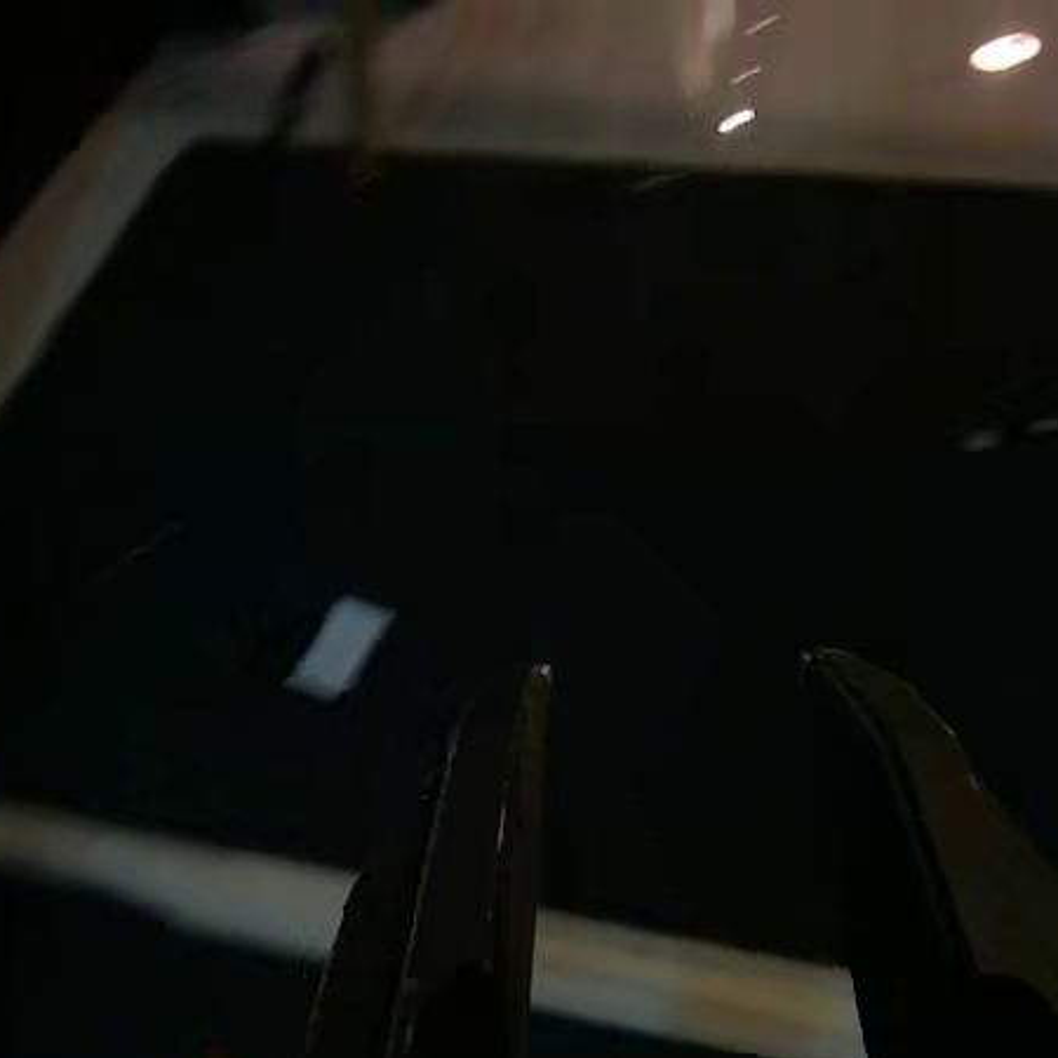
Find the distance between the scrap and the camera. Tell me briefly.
Roughly 33.4 in from the viewpoint.
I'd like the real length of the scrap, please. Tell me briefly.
Somewhere around 3.7 in.
